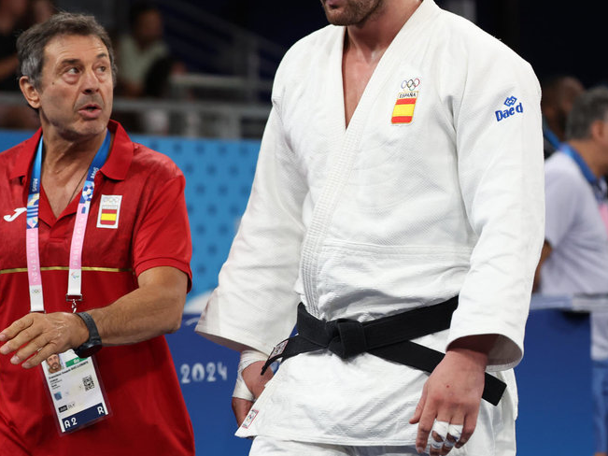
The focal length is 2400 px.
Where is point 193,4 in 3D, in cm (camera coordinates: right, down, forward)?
(-133, -271, 2896)

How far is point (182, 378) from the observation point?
6.82 metres

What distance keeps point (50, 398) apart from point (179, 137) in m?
6.08

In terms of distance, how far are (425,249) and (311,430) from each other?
45cm

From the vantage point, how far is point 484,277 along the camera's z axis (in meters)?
4.53

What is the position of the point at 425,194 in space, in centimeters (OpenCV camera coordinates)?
(25, -7, 486)

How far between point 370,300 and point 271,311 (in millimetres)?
555

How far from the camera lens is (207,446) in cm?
690

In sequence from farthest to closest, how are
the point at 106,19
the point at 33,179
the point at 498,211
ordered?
the point at 106,19, the point at 33,179, the point at 498,211

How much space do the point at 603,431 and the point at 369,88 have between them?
17.8ft

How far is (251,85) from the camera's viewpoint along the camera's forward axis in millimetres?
18435

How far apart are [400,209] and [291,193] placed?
654 mm

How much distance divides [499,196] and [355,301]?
0.47m

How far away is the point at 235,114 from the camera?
13.5 m

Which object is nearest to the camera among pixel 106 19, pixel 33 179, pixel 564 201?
pixel 33 179

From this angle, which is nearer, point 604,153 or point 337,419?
point 337,419

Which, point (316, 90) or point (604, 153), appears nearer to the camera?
point (316, 90)

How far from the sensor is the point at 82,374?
5.39 metres

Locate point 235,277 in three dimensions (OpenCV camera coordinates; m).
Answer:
(-0.16, 0.11, 5.48)

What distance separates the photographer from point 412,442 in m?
4.75

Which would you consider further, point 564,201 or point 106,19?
point 106,19

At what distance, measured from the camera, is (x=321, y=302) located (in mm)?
5035

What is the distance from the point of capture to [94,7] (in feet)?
69.5
